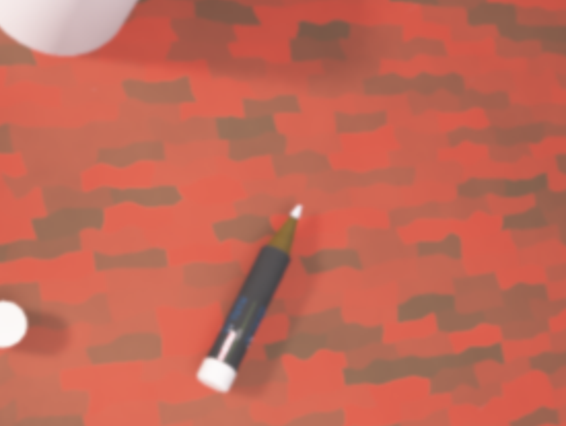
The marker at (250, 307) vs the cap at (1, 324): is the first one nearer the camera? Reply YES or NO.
NO.
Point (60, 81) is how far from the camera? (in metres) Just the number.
0.413
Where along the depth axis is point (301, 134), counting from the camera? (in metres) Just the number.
0.482
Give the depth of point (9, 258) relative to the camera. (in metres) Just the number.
0.378
